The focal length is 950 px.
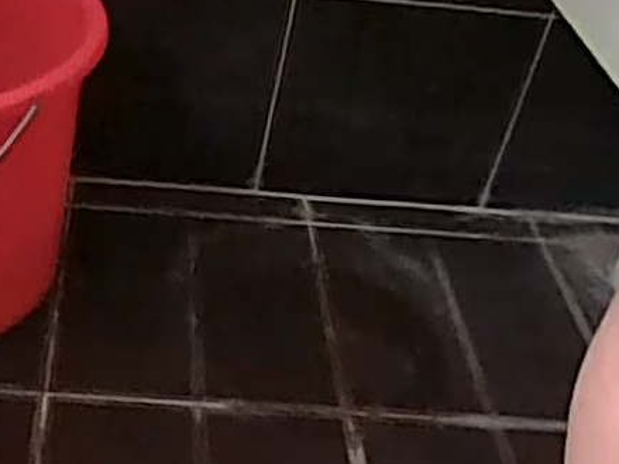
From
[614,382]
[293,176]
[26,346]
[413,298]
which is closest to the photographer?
[614,382]

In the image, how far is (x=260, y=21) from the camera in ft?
3.638

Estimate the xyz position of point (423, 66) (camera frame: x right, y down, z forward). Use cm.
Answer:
(14.0, -20.4, 119.2)

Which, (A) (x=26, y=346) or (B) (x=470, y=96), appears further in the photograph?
(B) (x=470, y=96)

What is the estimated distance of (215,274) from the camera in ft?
4.013

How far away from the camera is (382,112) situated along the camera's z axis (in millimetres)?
1246

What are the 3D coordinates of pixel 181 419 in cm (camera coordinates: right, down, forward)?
(-12.7, 18.4, 94.6)

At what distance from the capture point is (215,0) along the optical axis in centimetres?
108.6

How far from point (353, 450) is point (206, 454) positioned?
0.147 metres

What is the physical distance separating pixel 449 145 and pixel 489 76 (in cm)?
13.0

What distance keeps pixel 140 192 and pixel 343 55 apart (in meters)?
0.314

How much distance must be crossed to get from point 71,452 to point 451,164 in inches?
26.31

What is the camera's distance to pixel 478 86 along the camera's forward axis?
122.2 cm

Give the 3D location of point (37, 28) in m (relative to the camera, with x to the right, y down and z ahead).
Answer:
(-0.295, -0.220, 0.997)

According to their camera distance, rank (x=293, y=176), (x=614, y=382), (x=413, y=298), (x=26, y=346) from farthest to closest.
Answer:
(x=293, y=176), (x=413, y=298), (x=26, y=346), (x=614, y=382)

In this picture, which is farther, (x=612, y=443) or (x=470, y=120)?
(x=470, y=120)

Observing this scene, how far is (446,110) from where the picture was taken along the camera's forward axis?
4.105ft

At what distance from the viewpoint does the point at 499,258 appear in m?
1.252

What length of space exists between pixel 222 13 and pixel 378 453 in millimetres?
515

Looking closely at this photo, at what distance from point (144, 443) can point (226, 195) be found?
0.432m

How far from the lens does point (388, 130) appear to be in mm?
1270

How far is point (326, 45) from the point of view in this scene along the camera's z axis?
114.9cm
